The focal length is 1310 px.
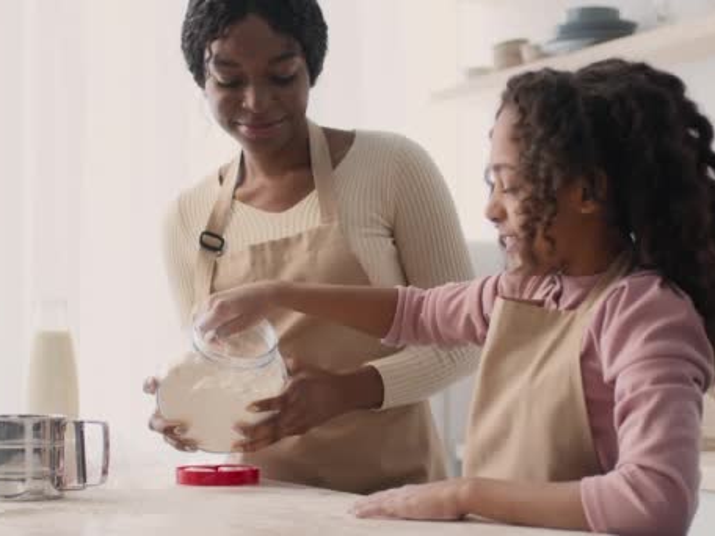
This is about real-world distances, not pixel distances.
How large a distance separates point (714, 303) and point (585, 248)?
15 cm

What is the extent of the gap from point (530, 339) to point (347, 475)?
516 mm

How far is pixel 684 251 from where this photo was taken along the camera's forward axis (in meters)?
1.33

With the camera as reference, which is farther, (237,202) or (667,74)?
(237,202)

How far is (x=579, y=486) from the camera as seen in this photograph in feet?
3.98

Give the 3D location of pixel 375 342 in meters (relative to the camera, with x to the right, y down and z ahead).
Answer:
(0.03, 0.11, 1.89)

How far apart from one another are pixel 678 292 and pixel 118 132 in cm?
235

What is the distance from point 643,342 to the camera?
1245 mm

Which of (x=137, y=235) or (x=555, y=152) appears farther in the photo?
(x=137, y=235)

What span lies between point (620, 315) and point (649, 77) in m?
0.27

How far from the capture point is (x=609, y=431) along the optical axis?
4.34 feet

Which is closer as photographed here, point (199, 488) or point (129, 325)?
point (199, 488)

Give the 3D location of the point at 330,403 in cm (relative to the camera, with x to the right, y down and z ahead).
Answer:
(-4, 18, 171)

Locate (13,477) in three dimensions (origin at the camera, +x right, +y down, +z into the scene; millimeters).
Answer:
(-387, 235, 1462)

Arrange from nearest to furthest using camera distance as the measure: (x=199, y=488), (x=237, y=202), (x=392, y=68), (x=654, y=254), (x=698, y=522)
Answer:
(x=654, y=254), (x=199, y=488), (x=237, y=202), (x=698, y=522), (x=392, y=68)

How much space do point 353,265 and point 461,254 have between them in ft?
0.56

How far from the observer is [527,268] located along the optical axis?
1430mm

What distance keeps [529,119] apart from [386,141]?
61cm

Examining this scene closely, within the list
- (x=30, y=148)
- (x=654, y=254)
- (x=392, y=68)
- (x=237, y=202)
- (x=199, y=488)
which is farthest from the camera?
(x=392, y=68)

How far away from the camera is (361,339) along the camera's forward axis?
189 cm

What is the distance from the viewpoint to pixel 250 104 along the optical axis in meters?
1.85

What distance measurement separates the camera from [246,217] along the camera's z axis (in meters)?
1.95

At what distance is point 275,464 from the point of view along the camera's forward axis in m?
1.85
